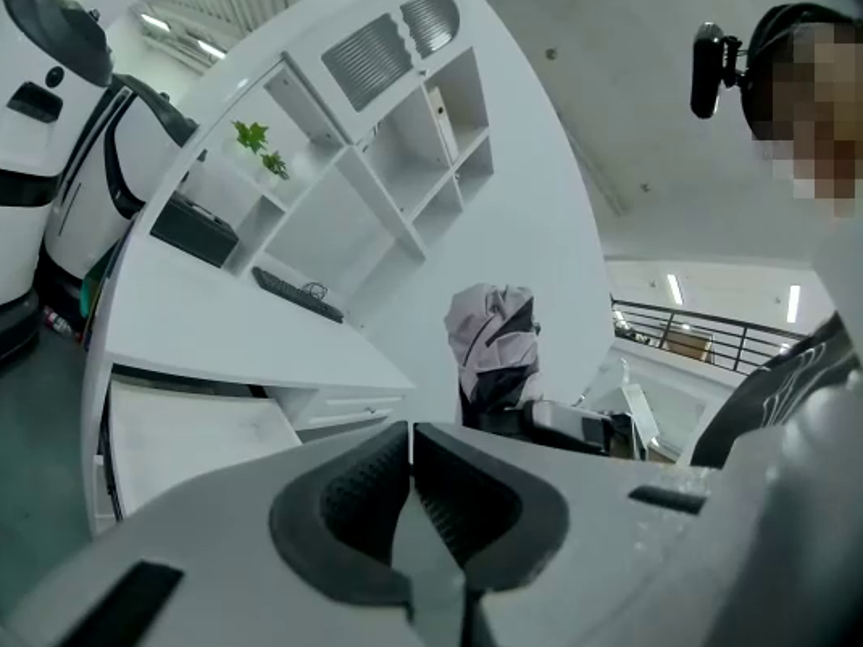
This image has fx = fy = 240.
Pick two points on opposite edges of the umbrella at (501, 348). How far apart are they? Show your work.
Actual size ≈ 7.2 cm
Endpoints: (455, 357), (538, 342)
Size in pixels = √((538 - 455)² + (357 - 342)²) = 84 px
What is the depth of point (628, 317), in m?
4.400
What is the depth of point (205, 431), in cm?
32.8
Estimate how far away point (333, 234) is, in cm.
106.5
